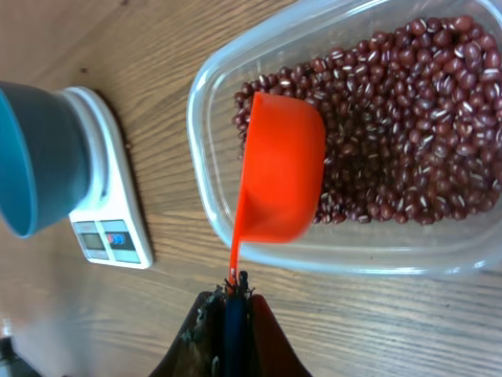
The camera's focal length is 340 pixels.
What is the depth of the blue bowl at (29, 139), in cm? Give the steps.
Physical span ≈ 13.6 cm
Opposite edges: (14, 84), (52, 223)
Span in the image = √((52 − 14)² + (223 − 84)²) = 144 px
Depth = focal length × physical span / span in the image = 340 × 13.6 / 144 = 32.1 cm
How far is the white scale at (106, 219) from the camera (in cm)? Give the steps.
Physical span ≈ 21.6 cm
Opposite edges: (72, 87), (118, 265)
Span in the image = √((118 − 72)² + (265 − 87)²) = 184 px
Depth = focal length × physical span / span in the image = 340 × 21.6 / 184 = 39.9 cm
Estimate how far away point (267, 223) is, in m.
0.129
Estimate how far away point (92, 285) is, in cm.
52.2
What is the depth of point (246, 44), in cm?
16.2
